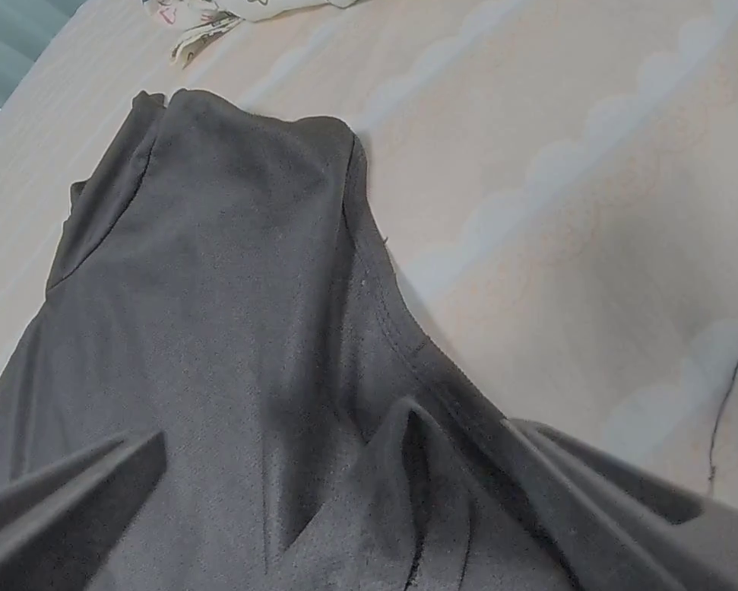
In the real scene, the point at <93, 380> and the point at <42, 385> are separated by 71 millimetres, point to point.
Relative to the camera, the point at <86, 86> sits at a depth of 378 millimetres.
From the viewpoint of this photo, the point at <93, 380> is 187 millimetres away.
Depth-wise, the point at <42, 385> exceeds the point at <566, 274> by 94 millimetres.
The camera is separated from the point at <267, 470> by 129 millimetres.
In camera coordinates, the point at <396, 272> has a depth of 141 millimetres.
